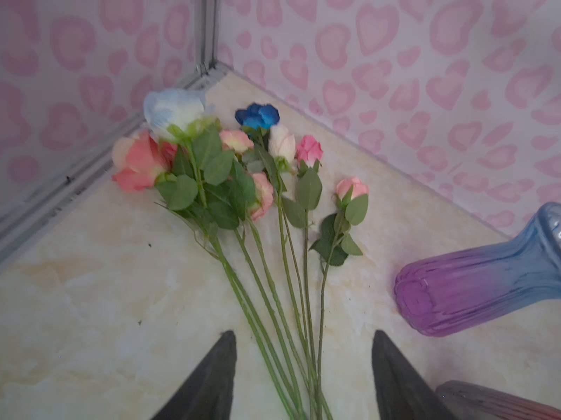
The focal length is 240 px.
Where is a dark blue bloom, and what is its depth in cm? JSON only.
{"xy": [256, 116], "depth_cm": 39.8}
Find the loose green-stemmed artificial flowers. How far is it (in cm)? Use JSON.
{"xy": [258, 203], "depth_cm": 33.5}
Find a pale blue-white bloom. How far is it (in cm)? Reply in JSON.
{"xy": [173, 109], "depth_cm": 28.4}
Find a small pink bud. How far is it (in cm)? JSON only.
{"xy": [357, 190], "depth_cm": 41.2}
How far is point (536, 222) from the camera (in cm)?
22.3
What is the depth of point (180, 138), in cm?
30.2
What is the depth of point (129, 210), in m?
0.304
